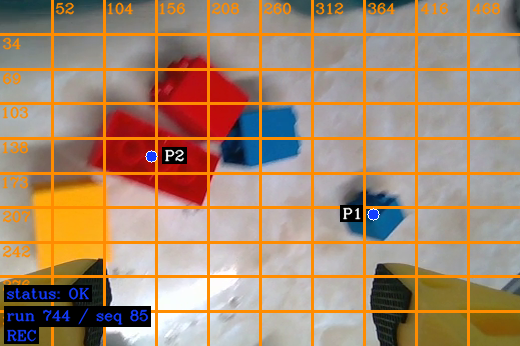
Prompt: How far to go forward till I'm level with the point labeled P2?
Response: Approximately 0.112 meters

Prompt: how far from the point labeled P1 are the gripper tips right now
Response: Approximately 0.215 meters

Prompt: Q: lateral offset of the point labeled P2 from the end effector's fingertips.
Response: Left: 0.047 meters

